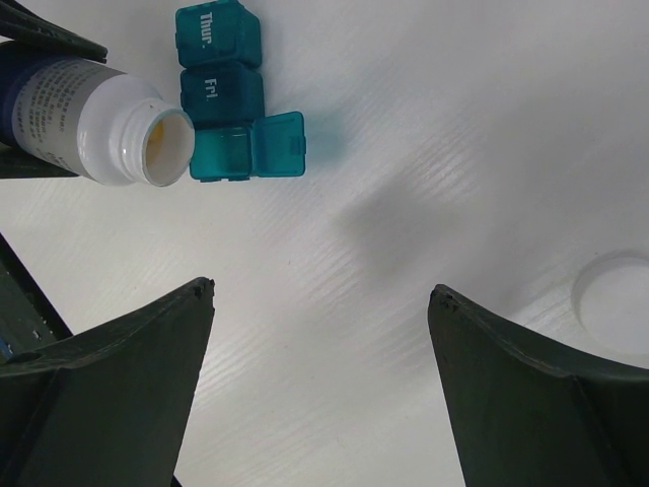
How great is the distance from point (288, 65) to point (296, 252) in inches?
3.96

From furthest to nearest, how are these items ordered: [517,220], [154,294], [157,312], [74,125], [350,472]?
[154,294] > [350,472] > [517,220] > [74,125] > [157,312]

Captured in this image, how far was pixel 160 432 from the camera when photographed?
0.345 ft

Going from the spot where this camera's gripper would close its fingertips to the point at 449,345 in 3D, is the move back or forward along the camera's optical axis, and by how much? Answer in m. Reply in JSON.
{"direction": "back", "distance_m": 0.026}

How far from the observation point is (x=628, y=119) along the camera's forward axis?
0.160 metres

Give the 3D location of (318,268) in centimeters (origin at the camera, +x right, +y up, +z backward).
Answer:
(-0.4, -1.4, -22.3)

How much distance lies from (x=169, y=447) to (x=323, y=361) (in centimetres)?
13.0

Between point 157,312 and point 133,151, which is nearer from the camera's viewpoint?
point 157,312

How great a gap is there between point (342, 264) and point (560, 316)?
10.8cm

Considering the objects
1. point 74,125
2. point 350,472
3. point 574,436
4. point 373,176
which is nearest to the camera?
point 574,436

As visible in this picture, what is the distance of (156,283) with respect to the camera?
0.270 m

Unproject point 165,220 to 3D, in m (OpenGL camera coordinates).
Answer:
(-0.104, 0.014, -0.257)

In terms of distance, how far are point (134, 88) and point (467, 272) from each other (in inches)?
6.81

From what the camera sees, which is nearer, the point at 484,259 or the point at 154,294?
the point at 484,259

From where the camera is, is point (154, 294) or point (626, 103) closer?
point (626, 103)

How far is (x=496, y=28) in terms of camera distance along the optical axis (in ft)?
0.563

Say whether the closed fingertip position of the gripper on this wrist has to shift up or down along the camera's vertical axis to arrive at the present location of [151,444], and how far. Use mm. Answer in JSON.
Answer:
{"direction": "down", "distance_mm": 33}

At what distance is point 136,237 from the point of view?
0.269 m

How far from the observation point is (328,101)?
0.671 feet

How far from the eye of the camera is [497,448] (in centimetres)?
8.9

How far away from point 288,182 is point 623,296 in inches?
6.63

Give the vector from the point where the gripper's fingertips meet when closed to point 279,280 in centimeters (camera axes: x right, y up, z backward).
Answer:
(-2.5, -0.4, -8.5)

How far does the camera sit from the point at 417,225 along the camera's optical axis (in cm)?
19.9

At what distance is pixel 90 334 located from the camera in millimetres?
92

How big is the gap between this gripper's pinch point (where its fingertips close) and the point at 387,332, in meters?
0.081

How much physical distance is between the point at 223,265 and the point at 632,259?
0.210 metres

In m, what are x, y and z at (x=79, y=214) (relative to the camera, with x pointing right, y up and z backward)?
(-0.178, 0.021, -0.285)
